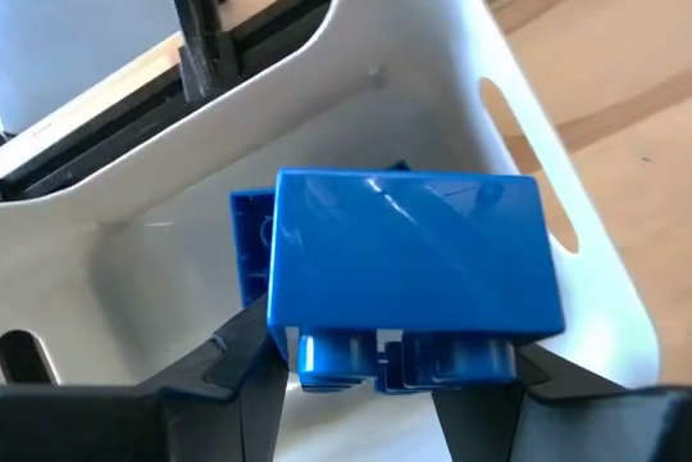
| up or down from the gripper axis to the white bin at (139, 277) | down |
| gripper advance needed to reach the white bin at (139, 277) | 96 mm |
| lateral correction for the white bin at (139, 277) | left |
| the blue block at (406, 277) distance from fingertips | 50 mm |
